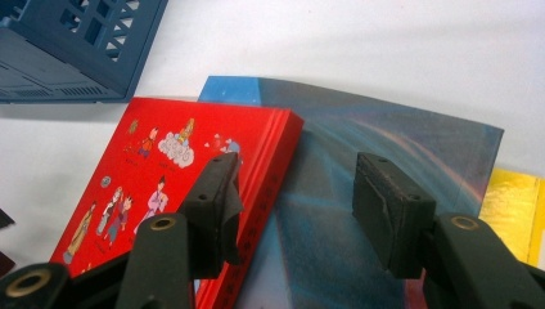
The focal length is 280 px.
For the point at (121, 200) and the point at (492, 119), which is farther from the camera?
point at (121, 200)

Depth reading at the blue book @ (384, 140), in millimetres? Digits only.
121

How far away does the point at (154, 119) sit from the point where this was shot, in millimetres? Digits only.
193

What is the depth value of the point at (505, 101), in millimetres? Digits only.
140

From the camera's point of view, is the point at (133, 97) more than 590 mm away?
no

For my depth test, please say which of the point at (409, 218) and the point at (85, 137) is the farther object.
point at (85, 137)

